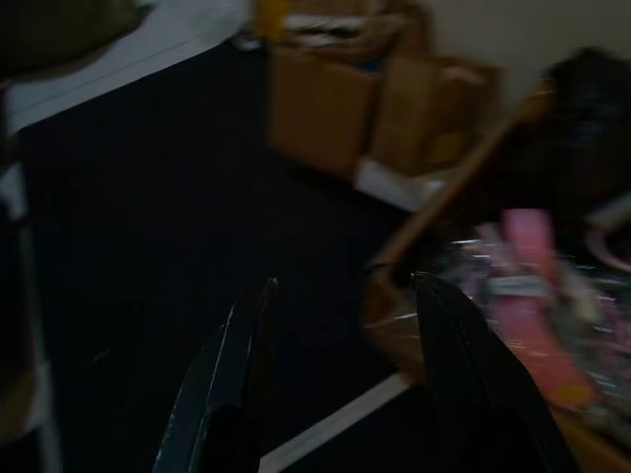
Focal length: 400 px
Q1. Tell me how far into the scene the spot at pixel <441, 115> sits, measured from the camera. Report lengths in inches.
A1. 30 inches.

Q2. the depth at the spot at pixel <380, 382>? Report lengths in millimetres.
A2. 742 millimetres.

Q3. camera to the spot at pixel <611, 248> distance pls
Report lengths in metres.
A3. 0.48 metres.

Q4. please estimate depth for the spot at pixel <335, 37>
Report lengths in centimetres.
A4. 80 centimetres.

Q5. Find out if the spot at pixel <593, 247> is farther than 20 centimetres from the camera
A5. Yep.

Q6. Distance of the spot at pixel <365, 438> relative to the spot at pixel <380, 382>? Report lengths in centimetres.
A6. 10 centimetres.

